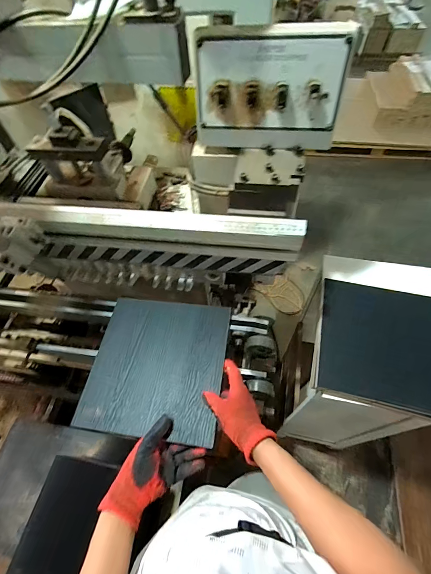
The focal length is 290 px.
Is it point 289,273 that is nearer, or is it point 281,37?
point 281,37

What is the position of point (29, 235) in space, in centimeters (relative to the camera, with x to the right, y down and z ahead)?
(-36.9, -10.2, 58.0)

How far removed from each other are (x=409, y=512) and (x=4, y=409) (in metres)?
1.717

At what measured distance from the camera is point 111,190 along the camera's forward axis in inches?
31.75

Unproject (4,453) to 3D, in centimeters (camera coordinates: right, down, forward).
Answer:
(-76.7, 60.5, 106.5)

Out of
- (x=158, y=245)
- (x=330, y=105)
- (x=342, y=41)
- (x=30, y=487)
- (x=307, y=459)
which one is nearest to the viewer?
(x=342, y=41)

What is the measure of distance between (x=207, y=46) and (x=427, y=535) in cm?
160.6

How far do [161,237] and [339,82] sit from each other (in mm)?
373

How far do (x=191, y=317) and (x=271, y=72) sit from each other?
46.8 centimetres

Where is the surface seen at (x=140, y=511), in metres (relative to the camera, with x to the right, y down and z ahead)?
(-0.119, 0.356, 0.464)

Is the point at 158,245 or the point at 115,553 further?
the point at 158,245

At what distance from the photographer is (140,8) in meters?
0.428

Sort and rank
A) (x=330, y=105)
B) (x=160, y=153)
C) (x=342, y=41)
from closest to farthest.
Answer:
(x=342, y=41)
(x=330, y=105)
(x=160, y=153)

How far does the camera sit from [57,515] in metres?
0.813

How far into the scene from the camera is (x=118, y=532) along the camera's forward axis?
1.424 feet

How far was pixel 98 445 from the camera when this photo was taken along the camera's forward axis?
1065mm

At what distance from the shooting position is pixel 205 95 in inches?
18.66

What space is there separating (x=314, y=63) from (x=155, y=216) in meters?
0.339

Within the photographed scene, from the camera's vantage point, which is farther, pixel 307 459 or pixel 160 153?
pixel 160 153

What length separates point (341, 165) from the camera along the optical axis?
2149mm

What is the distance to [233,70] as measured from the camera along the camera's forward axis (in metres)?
0.446

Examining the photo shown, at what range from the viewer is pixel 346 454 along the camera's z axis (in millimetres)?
1307

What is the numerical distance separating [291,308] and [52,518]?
4.556ft
